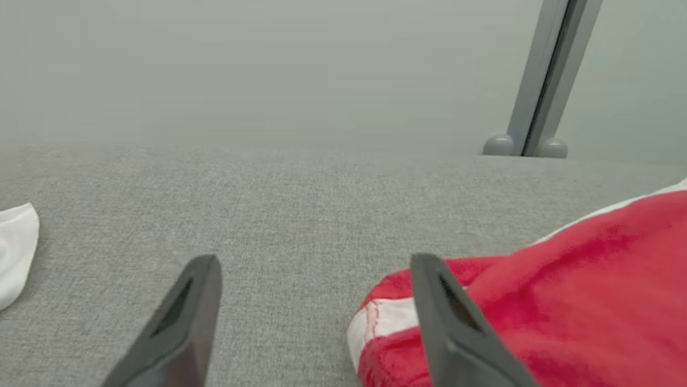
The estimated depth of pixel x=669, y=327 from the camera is 14.5 cm.
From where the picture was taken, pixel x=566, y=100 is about 64.9 cm away.
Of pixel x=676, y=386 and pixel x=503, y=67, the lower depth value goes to pixel x=676, y=386.
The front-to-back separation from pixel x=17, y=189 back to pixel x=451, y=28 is 32.1 cm.
